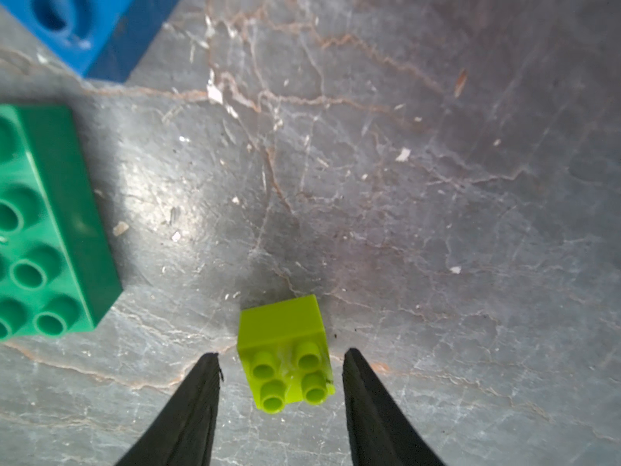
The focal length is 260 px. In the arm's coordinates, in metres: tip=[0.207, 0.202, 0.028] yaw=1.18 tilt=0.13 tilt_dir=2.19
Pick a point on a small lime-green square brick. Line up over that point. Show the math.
Small lime-green square brick: at (283, 346)
Spot straight below the gripper: (280, 375)
Offset right in the image ≈ 0.000 m
Offset up in the image ≈ 0.013 m
Image right, in the arm's axes = (cos(yaw), sin(yaw)) = (cos(1.18), sin(1.18)) = (0.381, 0.925)
Image up, in the arm's axes = (-sin(yaw), cos(yaw)) = (-0.925, 0.381)
Move = offset right × image right + offset up × image up = 0.000 × (0.381, 0.925) + 0.013 × (-0.925, 0.381) = (-0.012, 0.005) m
Goal = tip + move = (0.207, 0.202) + (-0.012, 0.005) = (0.195, 0.207) m
Length of the move = √((-0.012)² + 0.005²) = 0.013 m
Already lined up (within 0.02 m)? 0.013 < 0.02, so yes
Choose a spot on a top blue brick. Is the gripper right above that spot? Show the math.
Top blue brick: at (99, 34)
Spot straight below the gripper: (280, 375)
Offset right in the image ≈ -0.041 m
Offset up in the image ≈ 0.097 m
Image right, in the arm's axes = (cos(yaw), sin(yaw)) = (cos(1.18), sin(1.18)) = (0.381, 0.925)
Image up, in the arm's axes = (-sin(yaw), cos(yaw)) = (-0.925, 0.381)
Move = offset right × image right + offset up × image up = -0.041 × (0.381, 0.925) + 0.097 × (-0.925, 0.381) = (-0.105, -0.001) m
Goal = tip + move = (0.207, 0.202) + (-0.105, -0.001) = (0.102, 0.201) m
Length of the move = √((-0.105)² + (-0.001)²) = 0.105 m
Lined up (within 0.02 m)? 0.105 ≥ 0.02, so no
